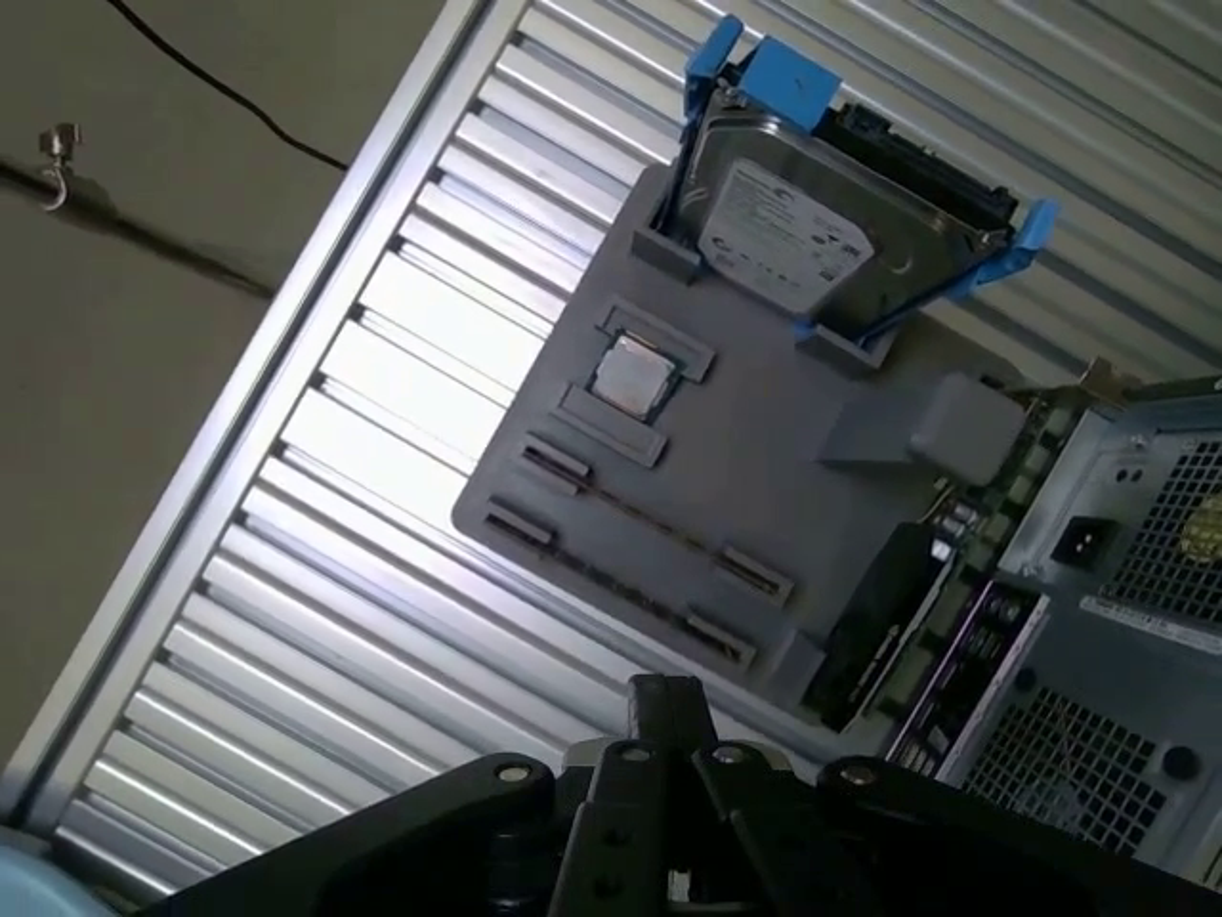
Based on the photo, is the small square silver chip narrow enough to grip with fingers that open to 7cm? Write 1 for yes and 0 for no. 1
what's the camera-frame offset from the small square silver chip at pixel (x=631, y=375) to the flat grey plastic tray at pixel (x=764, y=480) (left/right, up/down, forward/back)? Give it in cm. Right 6.5cm; down 5.0cm; forward 0.9cm.
